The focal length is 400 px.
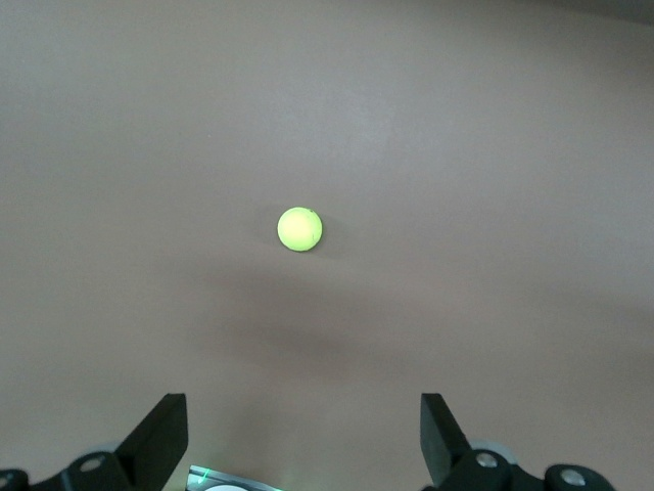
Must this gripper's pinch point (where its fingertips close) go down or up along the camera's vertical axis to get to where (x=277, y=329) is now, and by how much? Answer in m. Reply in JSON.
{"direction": "down", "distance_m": 0.069}

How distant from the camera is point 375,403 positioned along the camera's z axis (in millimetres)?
661

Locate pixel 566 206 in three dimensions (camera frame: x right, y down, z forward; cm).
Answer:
(36.3, -6.7, 60.3)

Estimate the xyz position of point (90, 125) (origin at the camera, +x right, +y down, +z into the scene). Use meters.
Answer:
(-0.375, -0.195, 0.614)

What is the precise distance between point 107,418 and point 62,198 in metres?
0.383

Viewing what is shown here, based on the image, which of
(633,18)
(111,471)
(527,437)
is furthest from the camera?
(527,437)

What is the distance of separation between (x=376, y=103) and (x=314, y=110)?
94 millimetres

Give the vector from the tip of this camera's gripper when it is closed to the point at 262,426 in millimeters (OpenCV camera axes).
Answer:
(-106, 239, 511)

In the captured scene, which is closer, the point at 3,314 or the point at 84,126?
the point at 84,126

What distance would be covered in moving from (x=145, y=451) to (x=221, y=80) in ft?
1.920

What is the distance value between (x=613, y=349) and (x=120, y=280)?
0.810 metres

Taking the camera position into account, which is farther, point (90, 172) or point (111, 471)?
point (90, 172)

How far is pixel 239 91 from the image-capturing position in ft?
1.962

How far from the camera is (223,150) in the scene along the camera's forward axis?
61.2 centimetres

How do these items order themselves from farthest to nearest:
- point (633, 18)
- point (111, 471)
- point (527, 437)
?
point (527, 437) > point (633, 18) > point (111, 471)

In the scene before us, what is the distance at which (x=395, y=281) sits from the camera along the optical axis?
631 mm

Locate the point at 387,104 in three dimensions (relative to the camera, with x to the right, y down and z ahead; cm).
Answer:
(8.6, -21.7, 59.2)

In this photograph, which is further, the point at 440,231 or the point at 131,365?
the point at 131,365

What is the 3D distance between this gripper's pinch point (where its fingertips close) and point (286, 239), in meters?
0.429

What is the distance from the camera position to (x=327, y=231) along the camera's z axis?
0.624 meters

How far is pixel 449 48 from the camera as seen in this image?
0.577 metres

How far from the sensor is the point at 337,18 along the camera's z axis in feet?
1.894

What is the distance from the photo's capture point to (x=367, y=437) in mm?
671

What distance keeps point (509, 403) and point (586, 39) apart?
570mm

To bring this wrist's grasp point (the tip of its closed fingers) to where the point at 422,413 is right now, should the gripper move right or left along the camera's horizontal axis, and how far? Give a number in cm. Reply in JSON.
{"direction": "right", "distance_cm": 4.6}

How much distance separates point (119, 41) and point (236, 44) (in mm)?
180

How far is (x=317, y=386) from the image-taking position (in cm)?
66.1
